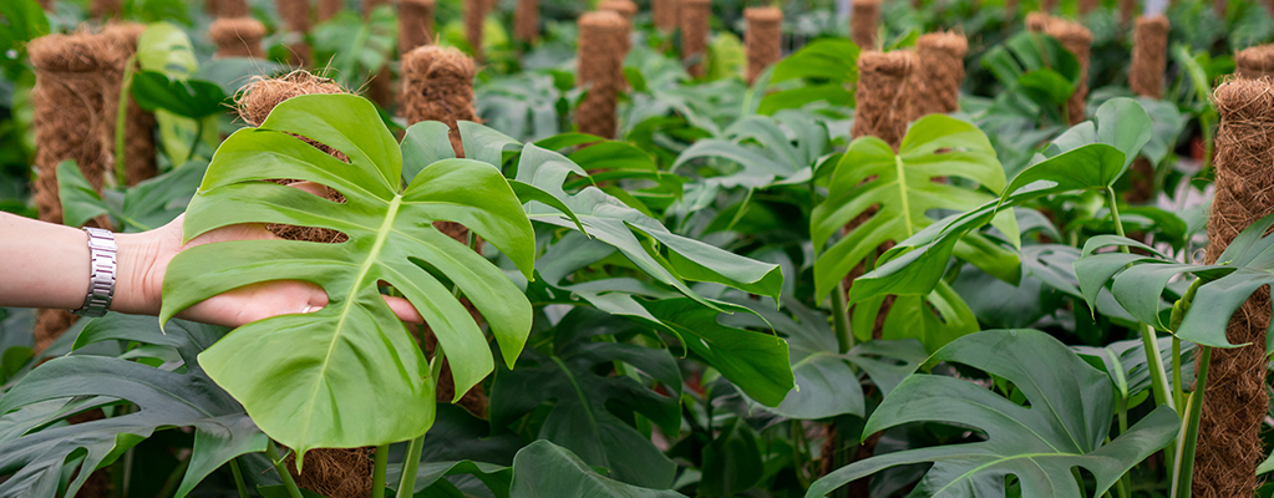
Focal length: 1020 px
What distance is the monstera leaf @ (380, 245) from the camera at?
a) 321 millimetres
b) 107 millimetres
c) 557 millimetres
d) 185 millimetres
c

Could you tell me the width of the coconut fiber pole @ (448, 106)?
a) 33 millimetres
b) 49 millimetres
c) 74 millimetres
b

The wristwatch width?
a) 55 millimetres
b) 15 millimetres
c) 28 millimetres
b

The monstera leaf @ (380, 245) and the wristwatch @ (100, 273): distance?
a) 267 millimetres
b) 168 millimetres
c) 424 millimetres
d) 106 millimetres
b

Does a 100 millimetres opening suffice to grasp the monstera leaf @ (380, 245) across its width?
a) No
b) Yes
a

